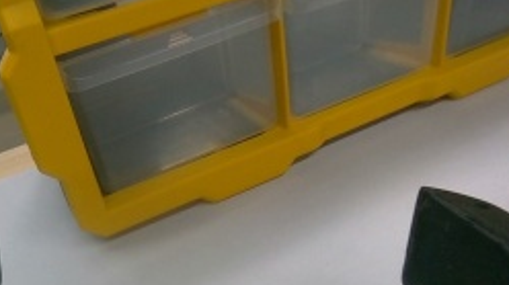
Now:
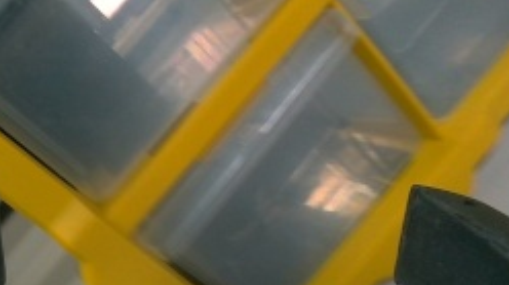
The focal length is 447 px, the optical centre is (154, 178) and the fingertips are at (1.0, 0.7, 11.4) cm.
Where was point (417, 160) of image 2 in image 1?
[263, 135]
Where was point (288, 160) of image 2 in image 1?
[178, 99]
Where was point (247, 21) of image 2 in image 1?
out of view
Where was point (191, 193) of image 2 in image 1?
[116, 55]
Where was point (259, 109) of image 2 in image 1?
[192, 26]
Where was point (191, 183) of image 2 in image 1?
[119, 48]
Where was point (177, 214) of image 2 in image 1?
[97, 63]
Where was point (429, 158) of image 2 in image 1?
[272, 137]
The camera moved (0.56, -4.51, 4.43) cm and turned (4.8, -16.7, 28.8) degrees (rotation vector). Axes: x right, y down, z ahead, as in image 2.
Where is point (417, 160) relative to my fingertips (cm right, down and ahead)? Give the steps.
In image 1: (263, 135)
Lens distortion: small
Corrected for the turn = (263, 135) rotated by (-4.8, 16.7, -28.8) degrees = (378, 82)
Shift in y = 82 - 160 = -78 px
Pixels from centre = 82 - 178 = -96 px
Depth = (focal length * move down - pixels from centre * move ahead) / shift = (447 * (-4.51) - (-96) * 4.43) / (-78) = (-2015.97 - (-425.28)) / (-78) = -1590.69 / (-78) = 20.4 cm
Right of the camera = (x - centre x) * depth / focal length = (417 - 154) * 20.4 / 447 = 12.0 cm
Down from the camera = (y - centre y) * depth / focal length = (160 - 178) * 20.4 / 447 = -0.8 cm
Offset = (right, down, depth) - fingertips = (12.0, -0.8, 20.4) - (1.0, 0.7, 11.4) = (11.0, -1.5, 9.0) cm
Between the fingers? no
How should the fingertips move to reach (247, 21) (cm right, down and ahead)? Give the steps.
In image 1: out of view, so can't triangulate
Estimated depth ≈ 17.0 cm
Right of the camera = (x - centre x) * depth / focal length = (247 - 154) * 17.0 / 447 = 3.5 cm
Down from the camera = (y - centre y) * depth / focal length = (21 - 178) * 17.0 / 447 = -6.0 cm
Offset = (right, down, depth) - fingertips = (3.5, -6.0, 17.0) - (1.0, 0.7, 11.4) = (2.5, -6.7, 5.6) cm
Between the fingers? no
